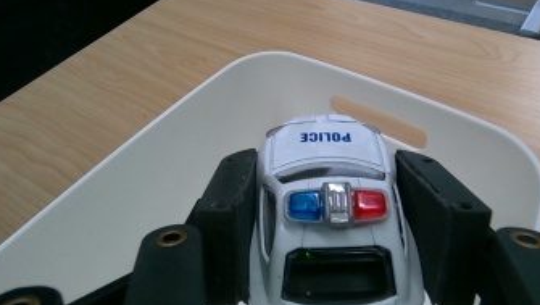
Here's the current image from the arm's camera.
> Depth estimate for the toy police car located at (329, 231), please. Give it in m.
About 0.080 m.
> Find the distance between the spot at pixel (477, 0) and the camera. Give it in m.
Around 1.468 m.
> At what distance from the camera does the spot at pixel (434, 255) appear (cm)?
Maybe 7.6 cm.
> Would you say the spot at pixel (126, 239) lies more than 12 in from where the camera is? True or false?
false
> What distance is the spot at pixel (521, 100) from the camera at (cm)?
Roughly 30.2 cm.
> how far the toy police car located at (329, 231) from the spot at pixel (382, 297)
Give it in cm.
About 1.8 cm, straight-line.
